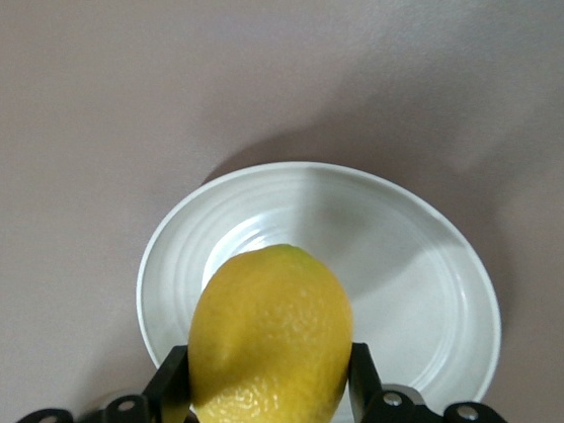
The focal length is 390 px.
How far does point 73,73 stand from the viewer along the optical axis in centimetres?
21.9

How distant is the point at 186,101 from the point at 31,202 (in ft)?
0.43

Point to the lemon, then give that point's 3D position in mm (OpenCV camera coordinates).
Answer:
(271, 345), at (-3, 43, 124)

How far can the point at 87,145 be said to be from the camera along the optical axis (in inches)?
9.18

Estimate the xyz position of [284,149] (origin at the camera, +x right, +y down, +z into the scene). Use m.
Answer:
(0.001, -0.033, 0.209)

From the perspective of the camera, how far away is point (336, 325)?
0.14 metres

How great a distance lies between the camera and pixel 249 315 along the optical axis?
12.8 cm

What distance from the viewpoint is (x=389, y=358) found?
22.7 cm

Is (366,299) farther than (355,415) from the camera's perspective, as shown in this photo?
Yes

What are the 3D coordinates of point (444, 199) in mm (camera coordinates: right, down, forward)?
(84, -6, 199)

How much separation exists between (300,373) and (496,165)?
140 mm

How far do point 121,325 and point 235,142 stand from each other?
0.16 meters

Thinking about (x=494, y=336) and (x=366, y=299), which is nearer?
(x=494, y=336)

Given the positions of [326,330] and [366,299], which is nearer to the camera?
[326,330]

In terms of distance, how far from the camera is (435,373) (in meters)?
0.22

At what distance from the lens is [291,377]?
0.403 feet

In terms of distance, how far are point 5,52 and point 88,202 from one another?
0.306 feet

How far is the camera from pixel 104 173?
237 millimetres
